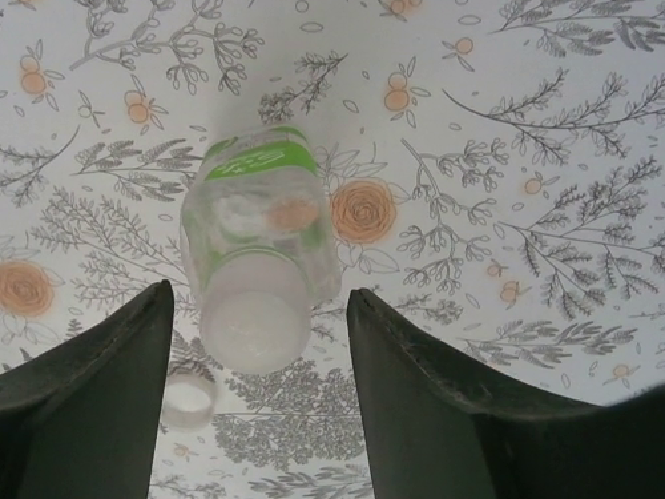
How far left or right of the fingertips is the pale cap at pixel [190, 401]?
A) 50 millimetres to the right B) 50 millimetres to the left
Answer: B
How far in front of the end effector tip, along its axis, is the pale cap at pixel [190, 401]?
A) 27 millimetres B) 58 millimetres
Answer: B
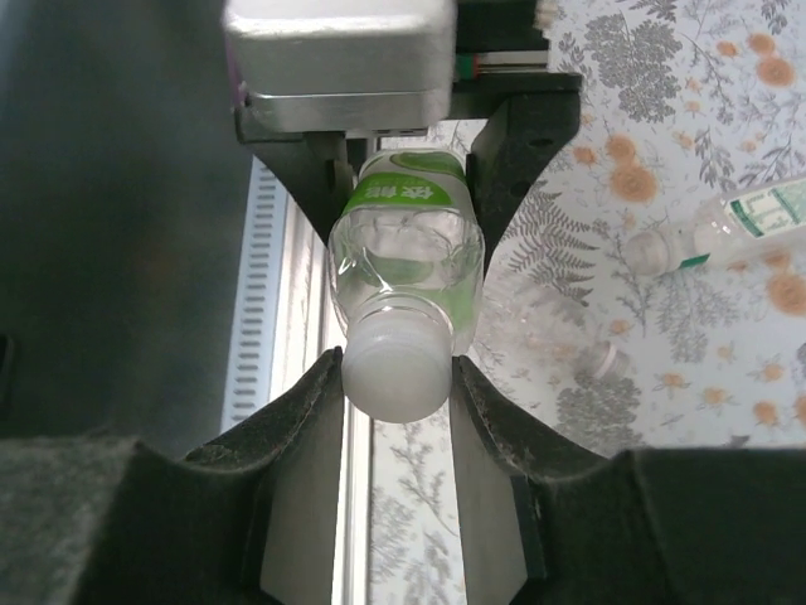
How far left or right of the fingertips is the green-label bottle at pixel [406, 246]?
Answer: 2 millimetres to the right.
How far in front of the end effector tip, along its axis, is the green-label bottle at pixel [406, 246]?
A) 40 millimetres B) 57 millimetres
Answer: A
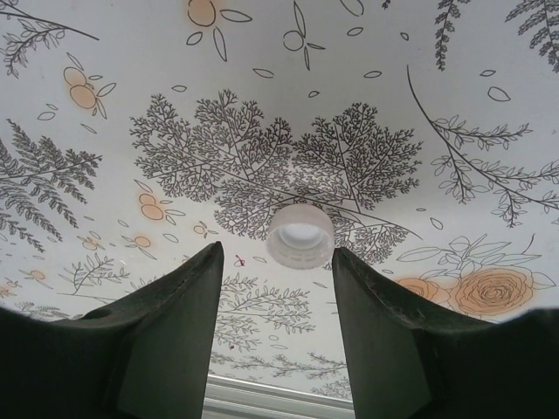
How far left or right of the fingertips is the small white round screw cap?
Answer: 11 millimetres to the right.
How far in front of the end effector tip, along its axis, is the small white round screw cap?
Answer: 9 millimetres.
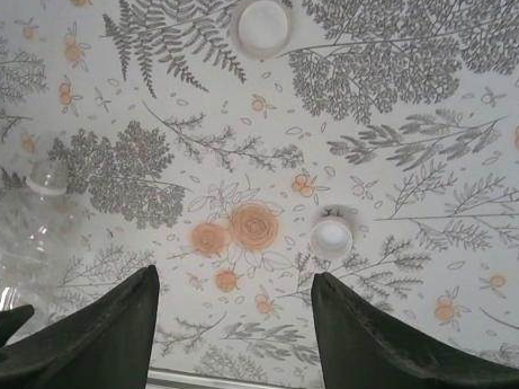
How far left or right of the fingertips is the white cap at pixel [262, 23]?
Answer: 16 millimetres to the right.
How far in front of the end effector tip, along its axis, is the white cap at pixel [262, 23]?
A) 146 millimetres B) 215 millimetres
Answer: B
